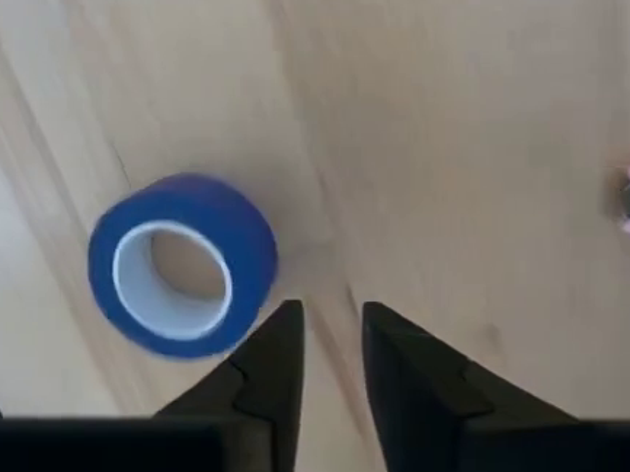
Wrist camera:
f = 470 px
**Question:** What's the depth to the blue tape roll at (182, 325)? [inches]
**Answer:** The camera is 7 inches from the blue tape roll at (182, 325).

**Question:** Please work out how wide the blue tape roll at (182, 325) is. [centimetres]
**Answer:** About 6 centimetres across.

